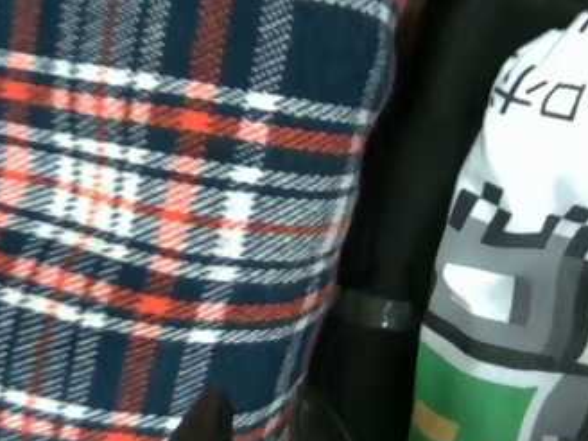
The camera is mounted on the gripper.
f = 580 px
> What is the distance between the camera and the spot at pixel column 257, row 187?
13.4 centimetres.
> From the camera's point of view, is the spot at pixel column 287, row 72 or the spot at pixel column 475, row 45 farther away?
The spot at pixel column 475, row 45.
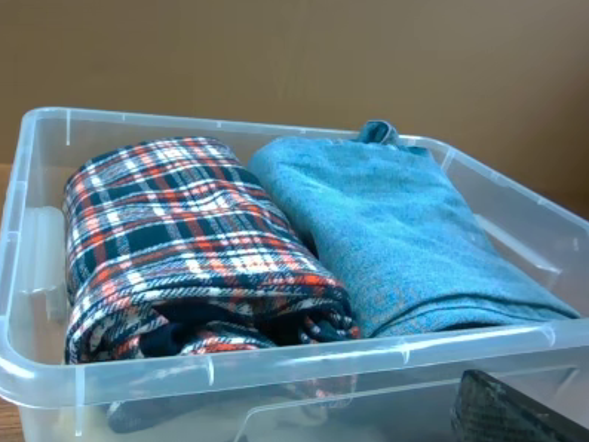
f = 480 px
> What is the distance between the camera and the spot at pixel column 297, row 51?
59.2 centimetres.
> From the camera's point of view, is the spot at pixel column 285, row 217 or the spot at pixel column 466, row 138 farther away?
The spot at pixel column 466, row 138.
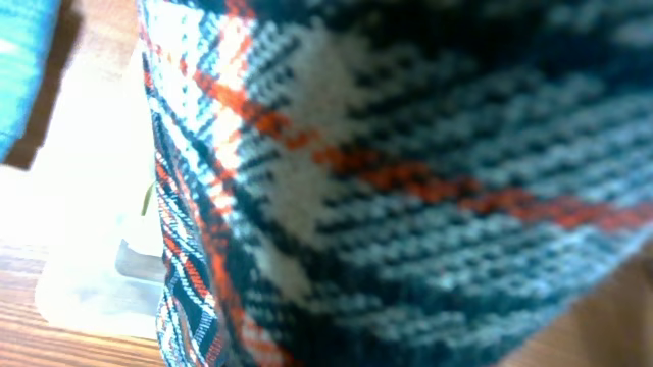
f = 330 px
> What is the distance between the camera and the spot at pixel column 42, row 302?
24.0 centimetres.
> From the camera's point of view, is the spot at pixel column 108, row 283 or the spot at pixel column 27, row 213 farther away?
The spot at pixel column 27, row 213.
